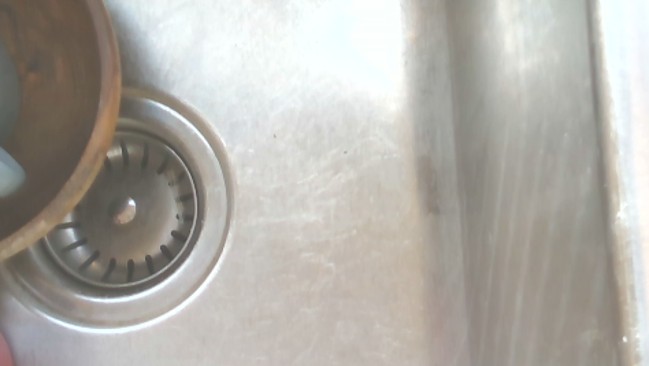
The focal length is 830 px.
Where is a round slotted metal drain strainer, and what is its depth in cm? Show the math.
Pixel: (130, 230)
Endpoints: (90, 283), (179, 154)
Size in pixels = √((179 - 90)² + (283 - 154)²) = 157 px
Real size ≈ 7.6 cm
Distance = focal length × real size / size in pixels = 830 × 7.6 / 157 = 40.2 cm
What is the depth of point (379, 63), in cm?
41.1
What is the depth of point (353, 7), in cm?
41.2
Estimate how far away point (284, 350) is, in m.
0.40
